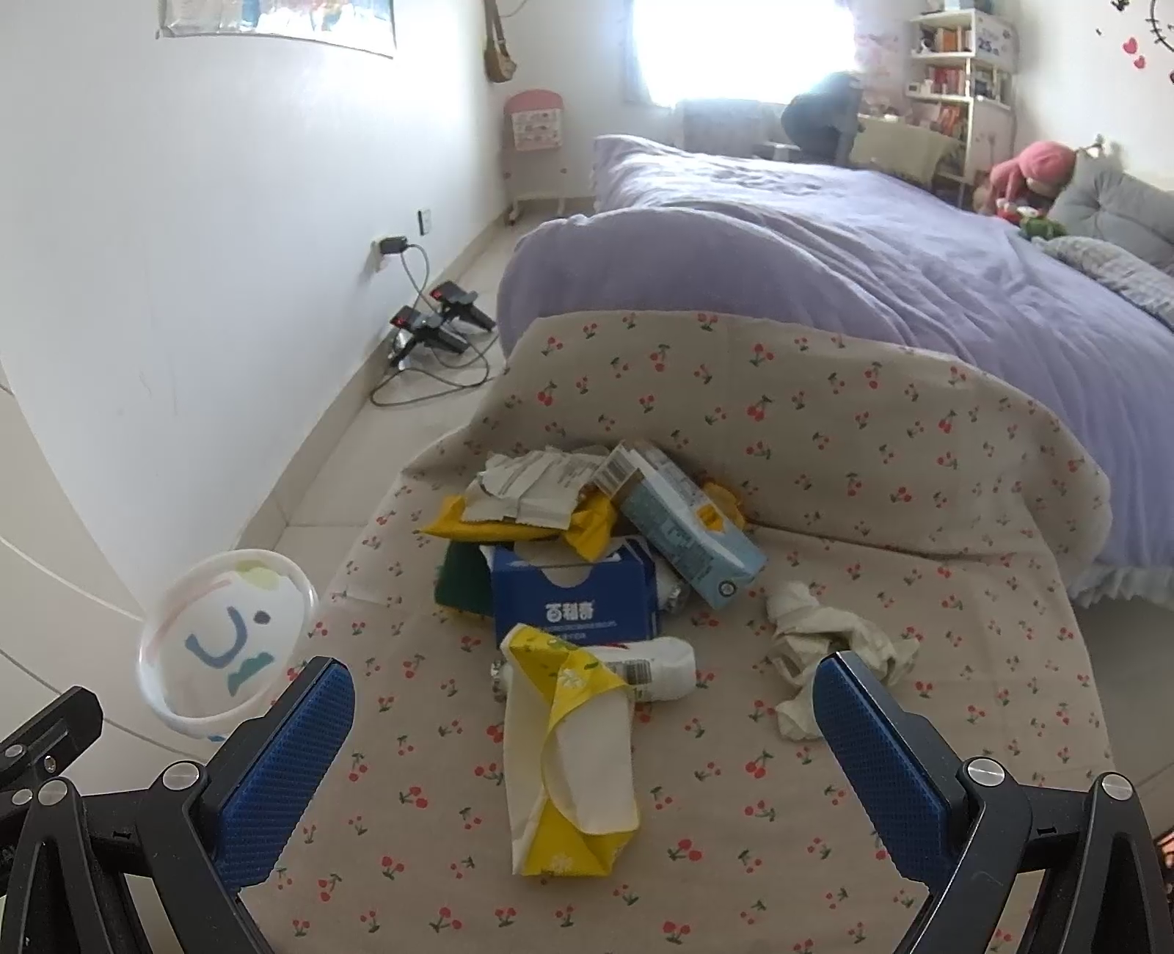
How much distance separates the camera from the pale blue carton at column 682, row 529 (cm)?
Depth: 30.6 cm.
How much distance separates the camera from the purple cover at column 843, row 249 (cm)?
Depth: 49.7 cm.
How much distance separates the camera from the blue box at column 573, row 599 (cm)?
Depth: 29.5 cm.
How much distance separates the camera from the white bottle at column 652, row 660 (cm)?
Depth: 27.5 cm.
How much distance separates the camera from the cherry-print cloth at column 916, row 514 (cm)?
Depth: 34.0 cm.
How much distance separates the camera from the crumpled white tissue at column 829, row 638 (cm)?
Depth: 27.6 cm.
